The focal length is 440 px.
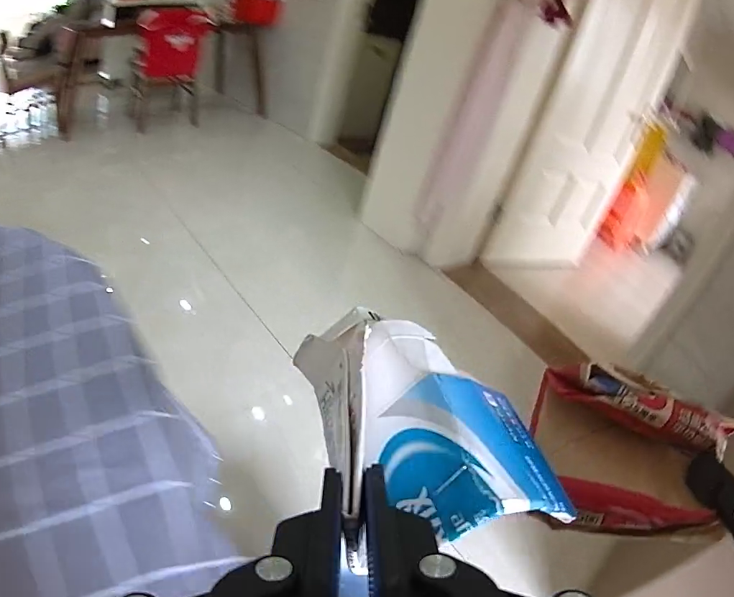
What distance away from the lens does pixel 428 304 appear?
1.582m

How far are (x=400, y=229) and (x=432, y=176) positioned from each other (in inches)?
11.14

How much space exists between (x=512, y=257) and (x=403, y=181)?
678mm

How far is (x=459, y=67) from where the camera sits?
4.546 feet

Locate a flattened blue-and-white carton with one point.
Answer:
(438, 434)

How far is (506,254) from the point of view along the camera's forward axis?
198.4 cm

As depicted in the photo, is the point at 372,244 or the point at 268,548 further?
the point at 372,244

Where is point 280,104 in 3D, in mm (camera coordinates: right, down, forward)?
(-576, -1355, 2811)

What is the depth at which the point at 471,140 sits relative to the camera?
146.4cm

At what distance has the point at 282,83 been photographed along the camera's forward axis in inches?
107.69

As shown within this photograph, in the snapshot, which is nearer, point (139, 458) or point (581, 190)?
point (139, 458)

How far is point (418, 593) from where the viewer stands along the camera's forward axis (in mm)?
65

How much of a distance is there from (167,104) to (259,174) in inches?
54.64

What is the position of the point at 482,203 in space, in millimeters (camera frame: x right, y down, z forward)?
(461, -387, 1709)

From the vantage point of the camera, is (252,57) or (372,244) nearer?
(372,244)

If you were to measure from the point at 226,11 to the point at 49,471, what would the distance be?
337.0 centimetres

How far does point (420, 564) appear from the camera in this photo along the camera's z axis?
2.73 inches

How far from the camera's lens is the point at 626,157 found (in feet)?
6.254
